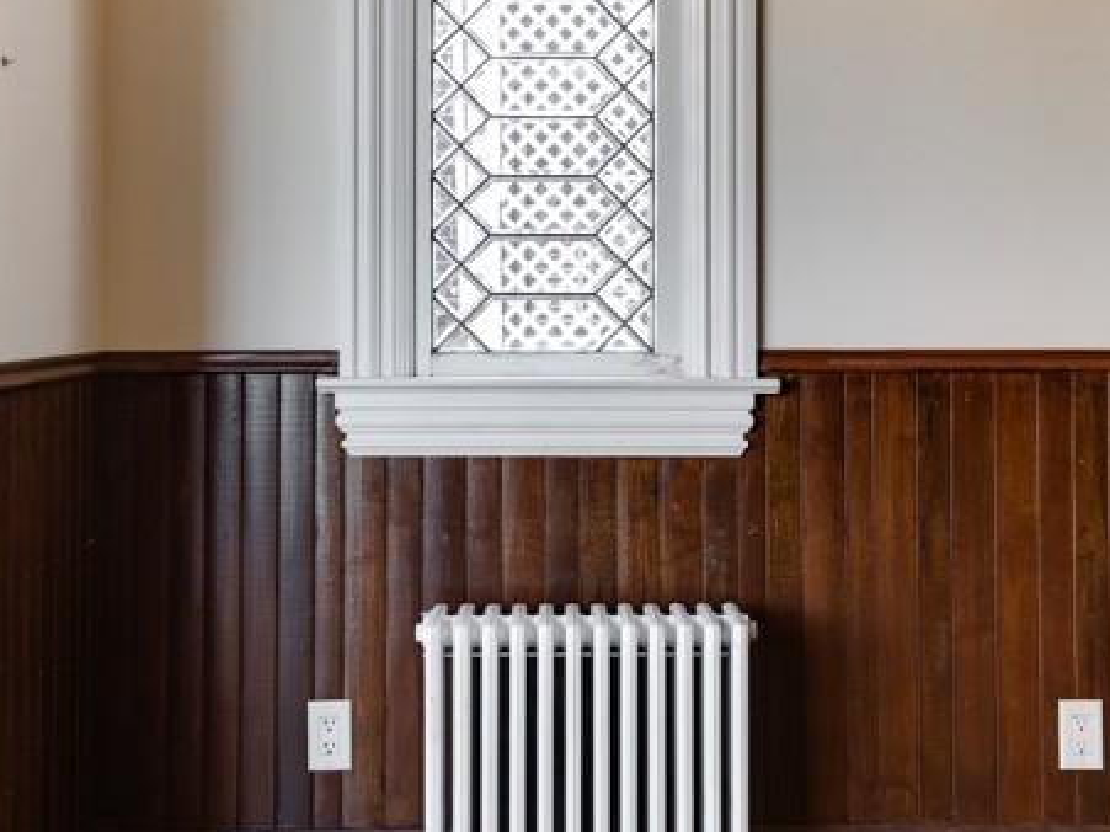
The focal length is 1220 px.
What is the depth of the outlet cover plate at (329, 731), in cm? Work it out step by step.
Edges: (330, 699), (329, 774)
Actual span ≈ 13.2 cm
Apparent span = √((330 - 329)² + (774 - 699)²) = 75 px
Distance from the camera = focal length · actual span / apparent span = 1220 · 13.2 / 75 = 214.7 cm
